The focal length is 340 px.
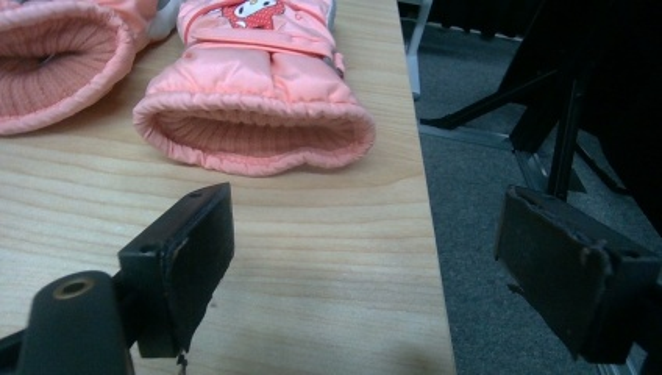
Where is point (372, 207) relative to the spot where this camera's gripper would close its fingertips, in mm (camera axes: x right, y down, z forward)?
(11, 3, 47)

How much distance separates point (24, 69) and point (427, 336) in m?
0.205

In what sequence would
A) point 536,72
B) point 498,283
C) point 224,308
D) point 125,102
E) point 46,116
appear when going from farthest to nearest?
point 536,72 → point 498,283 → point 125,102 → point 46,116 → point 224,308

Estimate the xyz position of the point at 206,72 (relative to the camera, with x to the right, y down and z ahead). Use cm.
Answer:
(-5.0, -4.6, 13.7)

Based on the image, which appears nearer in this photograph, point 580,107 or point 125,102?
point 125,102

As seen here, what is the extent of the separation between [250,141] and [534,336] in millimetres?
867

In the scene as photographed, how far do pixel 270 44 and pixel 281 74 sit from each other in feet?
0.085

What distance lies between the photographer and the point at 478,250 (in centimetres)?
91.0

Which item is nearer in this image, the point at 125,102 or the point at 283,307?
the point at 283,307

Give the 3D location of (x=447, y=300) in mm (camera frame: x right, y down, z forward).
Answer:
(274, 267, 794)

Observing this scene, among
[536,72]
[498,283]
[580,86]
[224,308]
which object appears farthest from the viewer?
[536,72]

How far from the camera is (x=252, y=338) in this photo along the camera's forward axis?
112 millimetres

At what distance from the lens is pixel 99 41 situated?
0.160 meters

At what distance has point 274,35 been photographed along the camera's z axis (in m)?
0.169

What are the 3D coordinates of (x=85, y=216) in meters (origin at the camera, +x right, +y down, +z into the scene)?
(-0.100, 0.012, 0.137)

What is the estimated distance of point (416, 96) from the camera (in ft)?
4.458

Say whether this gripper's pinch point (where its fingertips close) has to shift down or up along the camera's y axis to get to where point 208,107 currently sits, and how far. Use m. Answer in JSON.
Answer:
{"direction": "up", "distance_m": 0.038}

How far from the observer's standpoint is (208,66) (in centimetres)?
13.9

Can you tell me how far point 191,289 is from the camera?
71 mm

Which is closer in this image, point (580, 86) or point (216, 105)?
point (216, 105)

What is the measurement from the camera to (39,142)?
0.528 feet

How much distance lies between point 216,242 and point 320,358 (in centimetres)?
5.6

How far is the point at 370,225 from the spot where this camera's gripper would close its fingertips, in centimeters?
4.1

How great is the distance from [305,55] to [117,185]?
0.104 metres

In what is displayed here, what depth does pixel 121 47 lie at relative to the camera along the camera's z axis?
160 millimetres

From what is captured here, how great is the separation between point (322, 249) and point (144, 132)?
8.9 cm

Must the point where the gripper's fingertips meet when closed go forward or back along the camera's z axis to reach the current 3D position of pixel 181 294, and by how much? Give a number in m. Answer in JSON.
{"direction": "back", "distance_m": 0.045}
